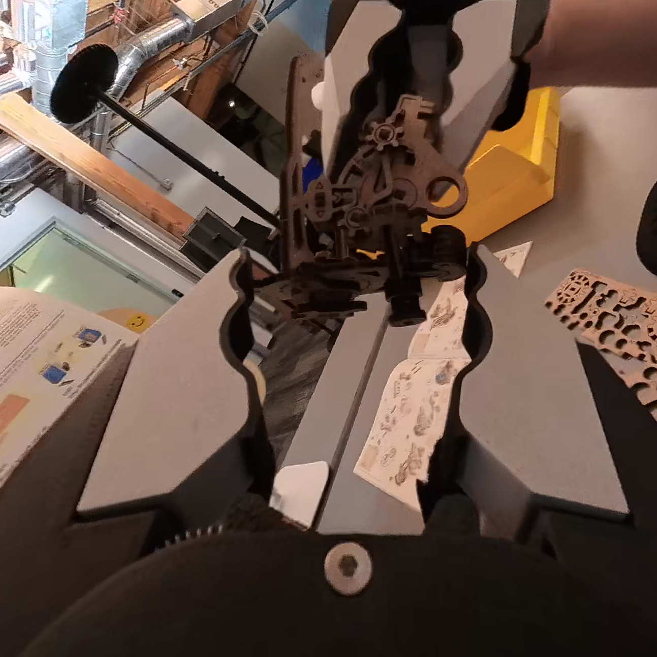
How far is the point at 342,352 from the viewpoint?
0.736 m

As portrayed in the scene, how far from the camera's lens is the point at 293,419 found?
2842 millimetres

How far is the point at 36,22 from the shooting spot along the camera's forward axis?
2.480 meters

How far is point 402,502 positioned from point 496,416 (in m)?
0.353

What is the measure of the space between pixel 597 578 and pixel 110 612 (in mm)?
59

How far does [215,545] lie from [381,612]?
2.2 centimetres

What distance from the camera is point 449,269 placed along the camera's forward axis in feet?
0.418

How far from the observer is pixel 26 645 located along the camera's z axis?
0.055 meters

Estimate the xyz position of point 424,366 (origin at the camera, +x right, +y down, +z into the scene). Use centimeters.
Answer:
(11.4, 4.1, 47.2)

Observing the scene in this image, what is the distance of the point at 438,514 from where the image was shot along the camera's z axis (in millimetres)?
61

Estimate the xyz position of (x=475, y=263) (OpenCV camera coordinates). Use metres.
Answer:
(0.044, -0.020, 0.116)

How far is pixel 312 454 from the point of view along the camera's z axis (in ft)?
2.001

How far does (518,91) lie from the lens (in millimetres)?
174

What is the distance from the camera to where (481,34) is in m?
0.149

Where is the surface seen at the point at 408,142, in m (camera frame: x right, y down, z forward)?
(0.026, -0.058, 0.120)

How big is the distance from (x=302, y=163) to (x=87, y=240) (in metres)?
4.563

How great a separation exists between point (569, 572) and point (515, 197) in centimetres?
49.0
